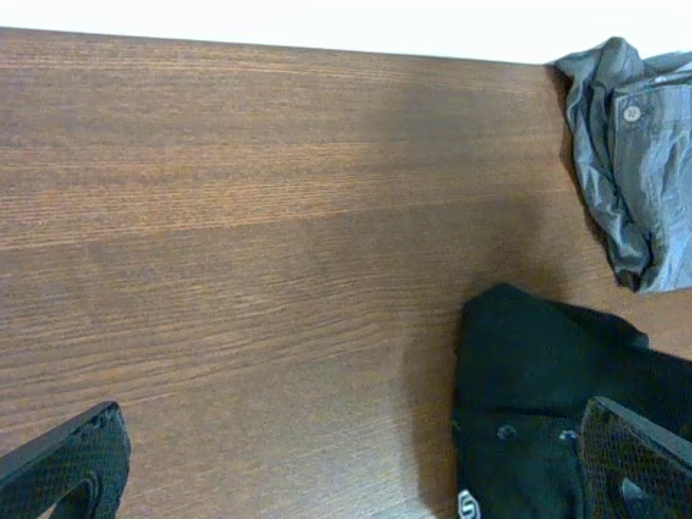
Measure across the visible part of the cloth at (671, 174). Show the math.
Physical span ≈ 27.4 cm
Edges: (651, 58), (691, 285)
Apparent span = √((691 − 651)² + (285 − 58)²) = 230 px
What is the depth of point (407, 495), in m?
0.345
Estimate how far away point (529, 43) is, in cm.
47.1
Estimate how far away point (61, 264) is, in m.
0.287
